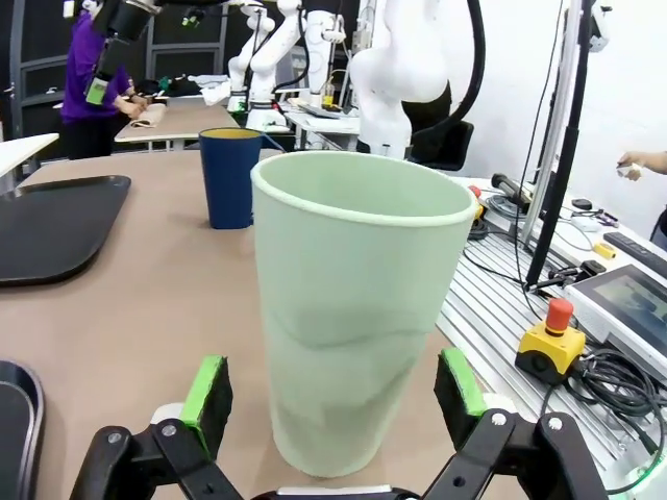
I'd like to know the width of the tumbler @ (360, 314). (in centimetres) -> 7.0
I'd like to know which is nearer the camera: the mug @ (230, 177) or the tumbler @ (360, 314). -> tumbler
